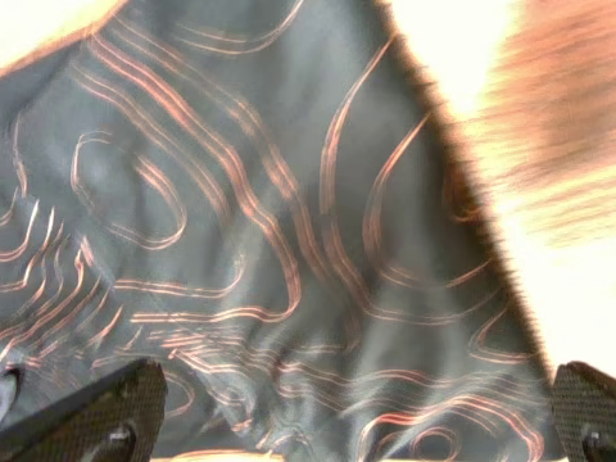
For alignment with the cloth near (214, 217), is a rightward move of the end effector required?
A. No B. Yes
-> A.
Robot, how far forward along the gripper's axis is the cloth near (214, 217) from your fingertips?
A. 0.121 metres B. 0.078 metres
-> B.
